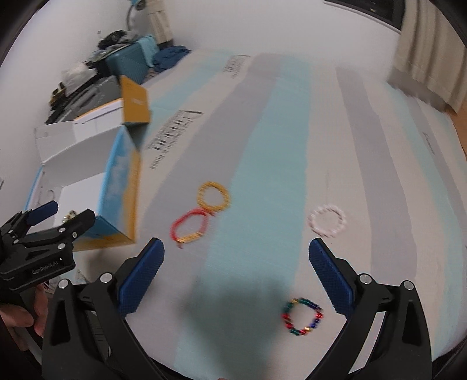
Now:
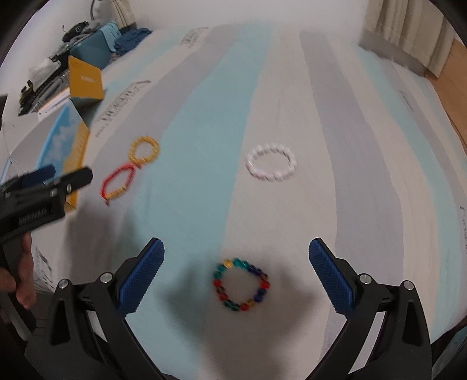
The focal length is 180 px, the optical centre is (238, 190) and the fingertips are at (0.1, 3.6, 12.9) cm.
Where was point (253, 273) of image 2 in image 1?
[312, 308]
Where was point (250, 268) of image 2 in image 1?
[310, 304]
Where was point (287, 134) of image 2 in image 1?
[338, 193]
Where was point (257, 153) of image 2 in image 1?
[318, 213]
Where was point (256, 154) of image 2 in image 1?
[317, 213]
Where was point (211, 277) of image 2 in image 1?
[281, 312]
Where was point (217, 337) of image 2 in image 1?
[281, 355]
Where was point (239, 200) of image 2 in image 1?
[304, 253]
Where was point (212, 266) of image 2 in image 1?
[283, 304]
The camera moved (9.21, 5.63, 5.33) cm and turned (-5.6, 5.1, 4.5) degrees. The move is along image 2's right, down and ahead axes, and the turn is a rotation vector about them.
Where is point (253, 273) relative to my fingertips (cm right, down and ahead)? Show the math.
In image 1: (312, 308)
Lens distortion: too large to triangulate
Estimated depth ≈ 19.6 cm
Right of the camera ≈ 1.8 cm
Down from the camera ≈ 9.8 cm
From the fingertips = (right, down, depth) − fingertips = (1.8, 9.8, 19.6) − (0.1, 3.6, 12.9) = (1.7, 6.2, 6.7) cm
Between the fingers? no
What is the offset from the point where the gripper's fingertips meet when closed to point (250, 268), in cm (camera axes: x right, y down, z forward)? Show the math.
In image 1: (310, 304)
Lens distortion: too large to triangulate
Estimated depth ≈ 19.7 cm
Right of the camera ≈ 1.4 cm
Down from the camera ≈ 9.1 cm
From the fingertips = (right, down, depth) − fingertips = (1.4, 9.1, 19.7) − (0.1, 3.6, 12.9) = (1.3, 5.5, 6.8) cm
Between the fingers? no
